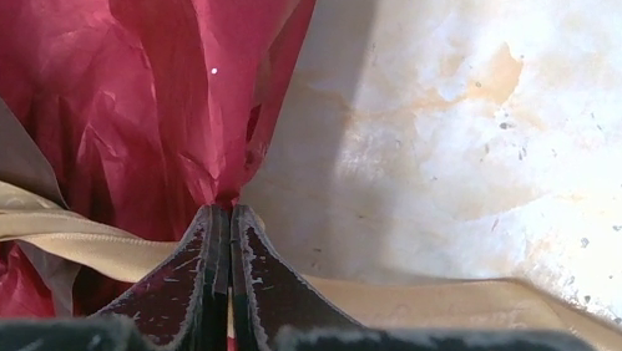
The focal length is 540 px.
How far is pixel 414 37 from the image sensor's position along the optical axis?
0.20 metres

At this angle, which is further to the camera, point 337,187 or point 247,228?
point 337,187

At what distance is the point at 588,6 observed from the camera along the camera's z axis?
18.5cm

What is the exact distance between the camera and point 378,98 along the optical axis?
0.20 metres

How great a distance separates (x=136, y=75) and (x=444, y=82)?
0.11 metres

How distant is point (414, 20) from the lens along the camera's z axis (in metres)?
0.20

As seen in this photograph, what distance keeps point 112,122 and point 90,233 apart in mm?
52

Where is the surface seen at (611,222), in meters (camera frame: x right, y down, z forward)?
(0.096, 0.015, 0.188)

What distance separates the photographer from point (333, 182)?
209 mm

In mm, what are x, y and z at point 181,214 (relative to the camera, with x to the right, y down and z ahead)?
(-45, 14, 185)

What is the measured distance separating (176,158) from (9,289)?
0.307 feet

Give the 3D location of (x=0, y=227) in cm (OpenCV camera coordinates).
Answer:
(-10.1, 1.7, 16.6)

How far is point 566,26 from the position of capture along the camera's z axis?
7.34 inches

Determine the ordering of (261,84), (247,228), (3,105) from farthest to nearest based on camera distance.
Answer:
1. (3,105)
2. (261,84)
3. (247,228)

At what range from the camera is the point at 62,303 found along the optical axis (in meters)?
0.20

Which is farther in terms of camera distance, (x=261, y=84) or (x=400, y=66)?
(x=400, y=66)

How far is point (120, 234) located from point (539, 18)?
0.15 metres

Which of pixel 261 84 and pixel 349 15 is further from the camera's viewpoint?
pixel 349 15

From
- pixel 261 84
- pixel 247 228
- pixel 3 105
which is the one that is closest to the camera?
pixel 247 228

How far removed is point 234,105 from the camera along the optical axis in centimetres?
13.5

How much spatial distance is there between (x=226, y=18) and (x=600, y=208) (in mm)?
137

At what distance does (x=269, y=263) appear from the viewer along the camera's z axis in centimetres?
10.0

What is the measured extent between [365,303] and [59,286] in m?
0.11
